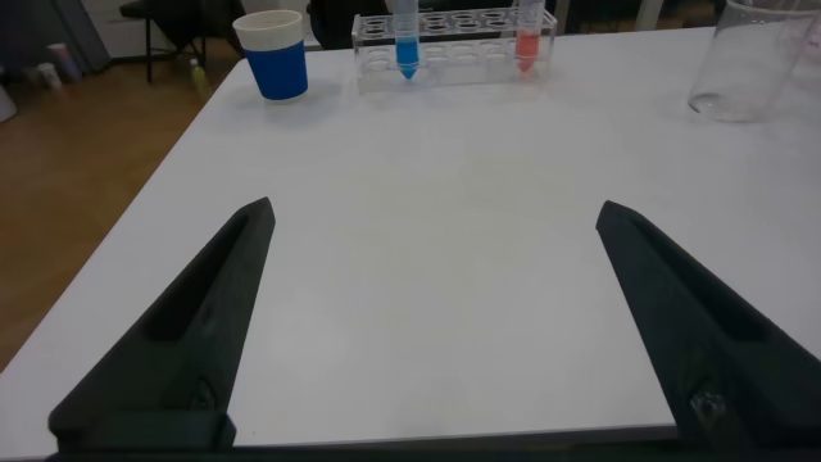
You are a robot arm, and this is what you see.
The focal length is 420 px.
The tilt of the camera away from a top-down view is 47°.
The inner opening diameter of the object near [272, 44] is 2.6 in.
